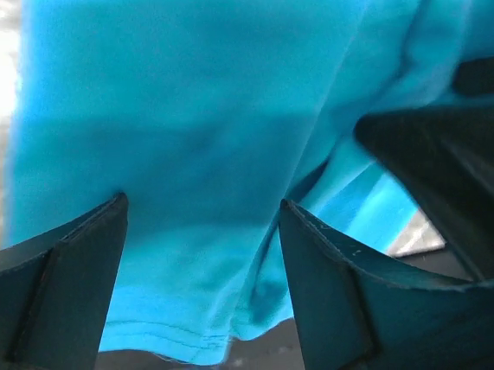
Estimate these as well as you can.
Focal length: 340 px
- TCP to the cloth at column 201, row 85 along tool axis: 0.029 m
